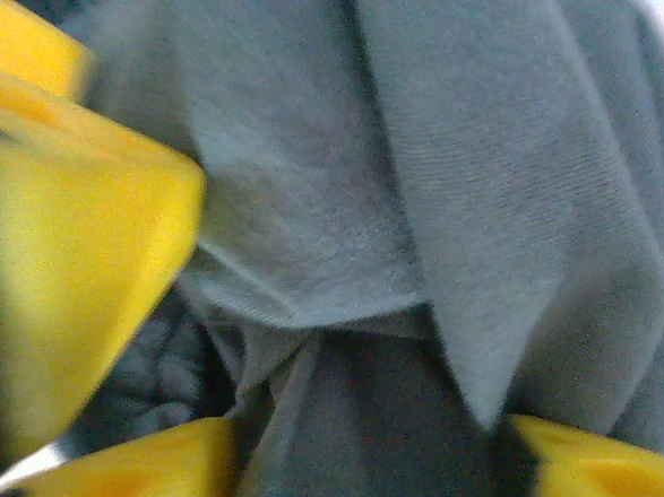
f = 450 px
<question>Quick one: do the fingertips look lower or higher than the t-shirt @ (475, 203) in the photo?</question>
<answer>lower</answer>
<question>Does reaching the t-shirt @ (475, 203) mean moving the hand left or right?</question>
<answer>right</answer>
